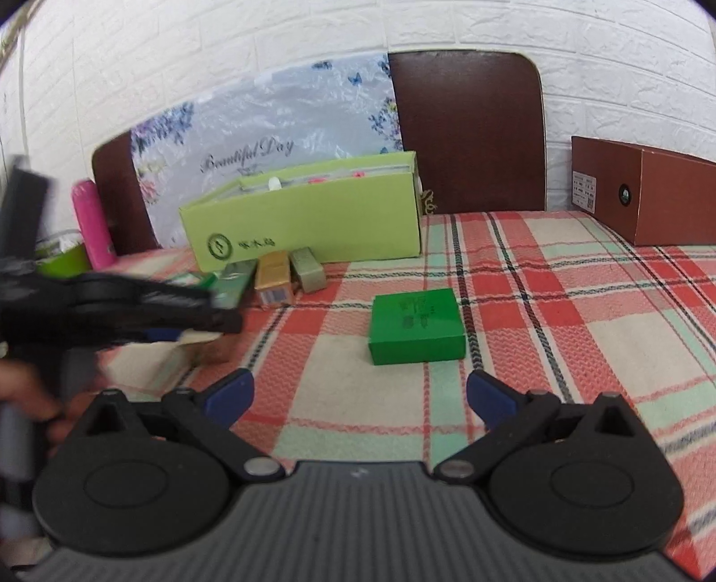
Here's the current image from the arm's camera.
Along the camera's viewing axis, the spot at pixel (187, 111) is 44.2 cm out.
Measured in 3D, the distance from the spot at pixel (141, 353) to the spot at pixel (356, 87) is 41.7 cm.
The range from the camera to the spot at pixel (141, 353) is 25.3 cm.
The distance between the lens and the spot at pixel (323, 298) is 29.5 cm.
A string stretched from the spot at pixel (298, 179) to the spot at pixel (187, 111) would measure 23.9 cm.
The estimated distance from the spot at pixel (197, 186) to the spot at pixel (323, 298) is 37.0 cm.
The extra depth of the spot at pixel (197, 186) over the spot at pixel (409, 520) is 46.0 cm.
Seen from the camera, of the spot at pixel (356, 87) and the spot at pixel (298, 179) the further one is the spot at pixel (298, 179).
